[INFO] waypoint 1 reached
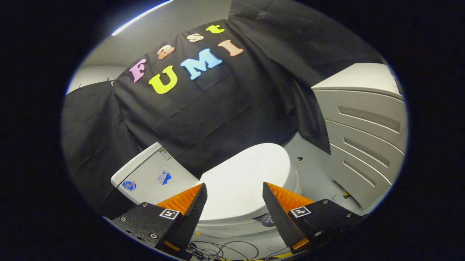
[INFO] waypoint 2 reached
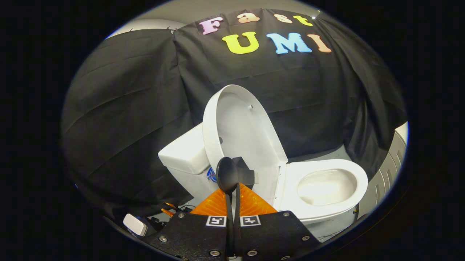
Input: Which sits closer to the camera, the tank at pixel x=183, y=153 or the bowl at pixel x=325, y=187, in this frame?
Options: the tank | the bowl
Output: the tank
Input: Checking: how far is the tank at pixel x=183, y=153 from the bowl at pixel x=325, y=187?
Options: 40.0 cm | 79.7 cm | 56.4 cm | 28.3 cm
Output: 56.4 cm
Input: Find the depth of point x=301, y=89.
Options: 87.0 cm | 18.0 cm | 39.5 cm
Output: 87.0 cm
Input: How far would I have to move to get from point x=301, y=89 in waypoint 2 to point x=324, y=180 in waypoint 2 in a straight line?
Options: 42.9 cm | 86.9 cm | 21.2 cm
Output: 86.9 cm
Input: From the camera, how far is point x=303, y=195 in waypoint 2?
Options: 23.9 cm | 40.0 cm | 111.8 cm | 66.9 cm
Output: 40.0 cm
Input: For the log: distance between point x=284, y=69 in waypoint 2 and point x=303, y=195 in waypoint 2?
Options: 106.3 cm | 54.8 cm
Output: 106.3 cm
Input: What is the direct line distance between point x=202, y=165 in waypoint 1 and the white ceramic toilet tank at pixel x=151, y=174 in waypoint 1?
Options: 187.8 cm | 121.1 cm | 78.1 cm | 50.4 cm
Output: 78.1 cm
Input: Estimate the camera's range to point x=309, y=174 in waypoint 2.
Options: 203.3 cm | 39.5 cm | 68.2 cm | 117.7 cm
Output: 39.5 cm
